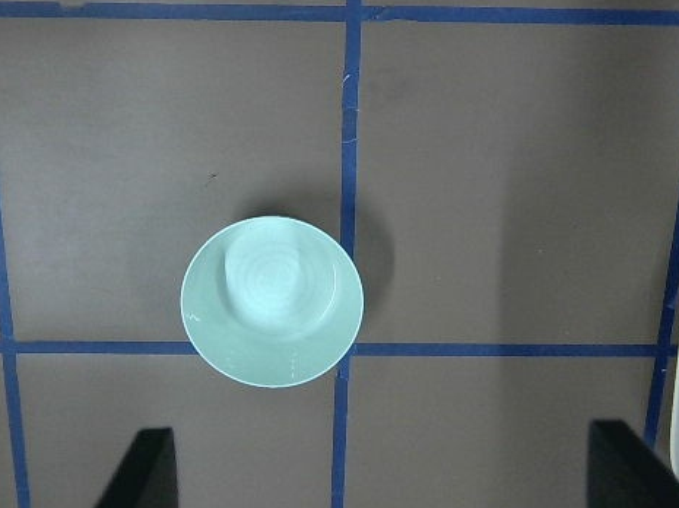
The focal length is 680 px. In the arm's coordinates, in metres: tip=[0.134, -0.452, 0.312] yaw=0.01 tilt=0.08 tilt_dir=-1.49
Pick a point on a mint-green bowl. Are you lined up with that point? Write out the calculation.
Mint-green bowl: pixel (270, 299)
Where the gripper would land: (343, 199)
Gap right in the image ≈ -0.053 m
Gap up in the image ≈ -0.073 m
Image right, in the arm's axes = (cos(yaw), sin(yaw)) = (cos(0.01), sin(0.01)) = (1.000, 0.010)
Image up, in the arm's axes = (-sin(yaw), cos(yaw)) = (-0.010, 1.000)
Move = gap right · image right + gap up · image up = -0.053 · (1.000, 0.010) + (-0.073) · (-0.010, 1.000) = (-0.052, -0.074) m
Goal = tip + move = (0.134, -0.452) + (-0.052, -0.074) = (0.082, -0.526) m
Length of the move = √((-0.052)² + (-0.074)²) = 0.090 m
Lined up (within 0.02 m)? 0.090 ≥ 0.02, so no
